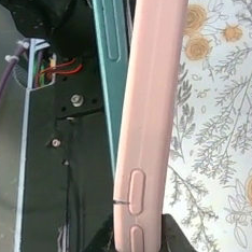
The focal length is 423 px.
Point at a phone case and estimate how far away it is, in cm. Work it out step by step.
Pixel: (155, 70)
Opposite edges: (120, 142), (169, 146)
Size in the image = √((169 - 120)² + (146 - 142)²) = 49 px
Real size ≈ 1.2 cm
Depth = focal length × real size / size in the image = 423 × 1.2 / 49 = 10.4 cm
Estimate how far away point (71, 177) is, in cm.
46.2
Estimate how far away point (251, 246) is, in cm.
36.8
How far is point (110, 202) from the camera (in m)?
0.449
